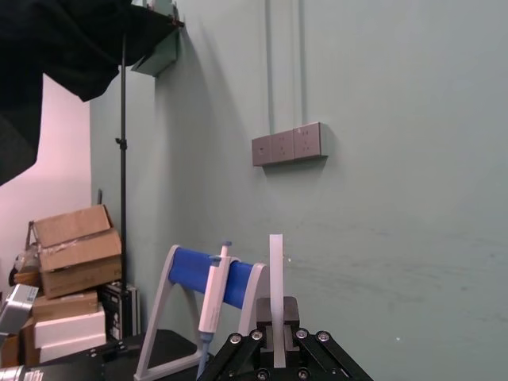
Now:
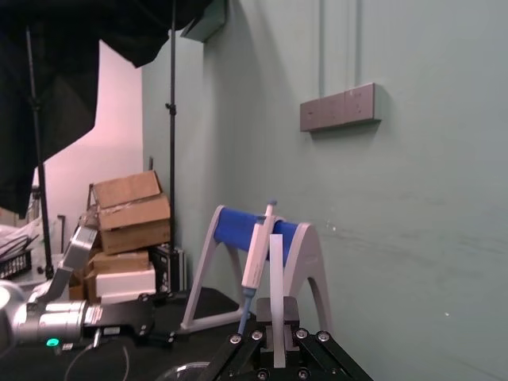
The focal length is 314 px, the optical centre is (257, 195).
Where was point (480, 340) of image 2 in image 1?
[428, 362]
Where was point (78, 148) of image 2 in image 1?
[16, 182]
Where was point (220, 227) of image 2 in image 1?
[175, 268]
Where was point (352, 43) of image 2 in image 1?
[297, 85]
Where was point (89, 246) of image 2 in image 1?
[28, 305]
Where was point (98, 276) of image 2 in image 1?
[38, 324]
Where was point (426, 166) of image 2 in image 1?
[370, 199]
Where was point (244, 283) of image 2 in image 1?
[200, 328]
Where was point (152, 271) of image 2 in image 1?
[101, 312]
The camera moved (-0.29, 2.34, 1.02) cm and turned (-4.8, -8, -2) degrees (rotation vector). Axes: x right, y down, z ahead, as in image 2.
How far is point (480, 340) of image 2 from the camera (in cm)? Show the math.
In image 1: (428, 362)
Lens distortion: small
With the camera's turn undone = (428, 362) rotated by (4.8, 8, 2) degrees = (475, 349)
Disparity in y = 349 - 340 = 9 px, too small to triangulate
Depth by eye ≈ 60.0 cm
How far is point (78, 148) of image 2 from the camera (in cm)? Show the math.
In image 1: (16, 182)
Lens distortion: small
With the camera's turn undone = (16, 182) rotated by (4.8, 8, 2) degrees = (79, 151)
Disparity in y = 151 - 148 = 3 px, too small to triangulate
Depth by eye ≈ 235.0 cm
